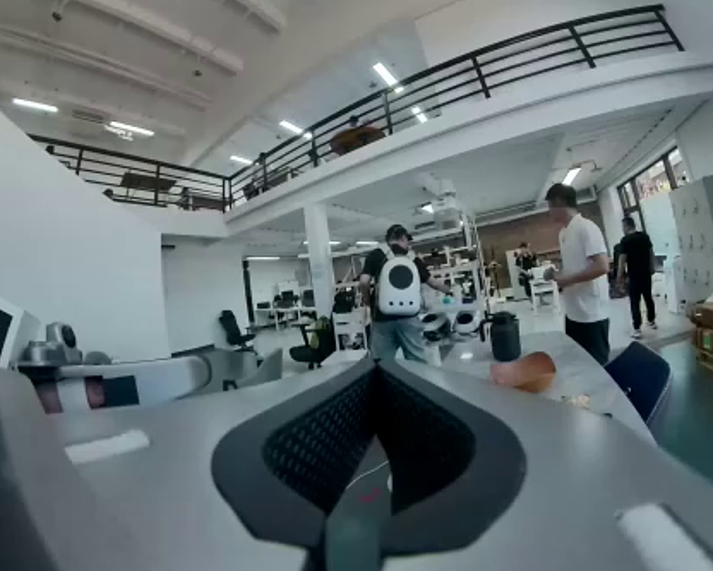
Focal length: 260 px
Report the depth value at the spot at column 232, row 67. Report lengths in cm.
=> 413.6 centimeters
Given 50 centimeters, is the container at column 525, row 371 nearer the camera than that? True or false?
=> False
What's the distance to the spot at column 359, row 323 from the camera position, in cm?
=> 286.4 centimeters
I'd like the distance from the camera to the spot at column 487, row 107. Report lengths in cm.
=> 198.2 centimeters
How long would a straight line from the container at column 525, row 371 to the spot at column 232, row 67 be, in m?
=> 6.795 meters
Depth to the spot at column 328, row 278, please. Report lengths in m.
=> 3.593 meters
